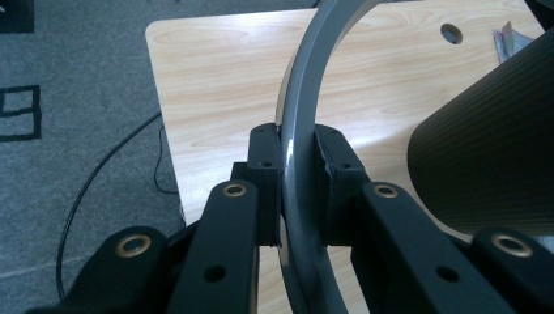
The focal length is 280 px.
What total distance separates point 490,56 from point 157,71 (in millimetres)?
612

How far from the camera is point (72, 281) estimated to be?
806mm

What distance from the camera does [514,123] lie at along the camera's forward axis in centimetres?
27.4

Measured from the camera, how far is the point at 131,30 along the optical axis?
110.3 cm

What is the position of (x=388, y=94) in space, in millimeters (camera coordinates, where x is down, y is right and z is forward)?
(-102, 183, 463)

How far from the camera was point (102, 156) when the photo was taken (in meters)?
0.931

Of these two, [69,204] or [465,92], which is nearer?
[465,92]

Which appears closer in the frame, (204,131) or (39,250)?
(204,131)

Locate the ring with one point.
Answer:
[297,131]

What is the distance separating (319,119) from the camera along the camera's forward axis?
419 millimetres

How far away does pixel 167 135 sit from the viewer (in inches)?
14.32

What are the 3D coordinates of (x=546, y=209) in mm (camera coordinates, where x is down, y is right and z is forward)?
(52, 264, 275)

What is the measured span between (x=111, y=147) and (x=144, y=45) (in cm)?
43.0

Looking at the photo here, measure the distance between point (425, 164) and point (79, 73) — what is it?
1.140 meters

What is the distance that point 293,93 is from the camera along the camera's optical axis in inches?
3.62

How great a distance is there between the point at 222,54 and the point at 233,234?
15.91 inches

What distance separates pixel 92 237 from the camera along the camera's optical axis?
0.851 meters
